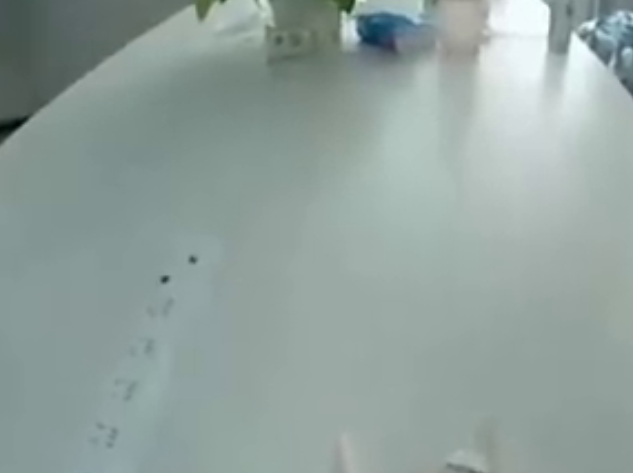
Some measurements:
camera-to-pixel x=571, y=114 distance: 610 millimeters
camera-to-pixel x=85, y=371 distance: 355 millimeters
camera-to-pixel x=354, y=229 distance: 449 millimeters
